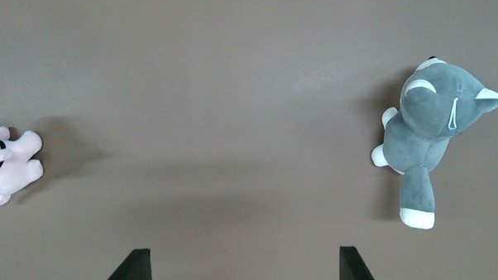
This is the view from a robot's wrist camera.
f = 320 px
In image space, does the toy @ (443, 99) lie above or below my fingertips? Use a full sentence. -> The toy @ (443, 99) appears above the fingertips in the photo.
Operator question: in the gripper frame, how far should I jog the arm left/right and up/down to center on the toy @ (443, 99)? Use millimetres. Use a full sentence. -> Aligning the claw with the toy @ (443, 99) in the end effector's frame takes 265 millimetres right and 78 millimetres up.
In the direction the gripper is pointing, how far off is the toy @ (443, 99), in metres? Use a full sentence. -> The approach depth from the fingertips to the toy @ (443, 99) is about 0.296 metres.
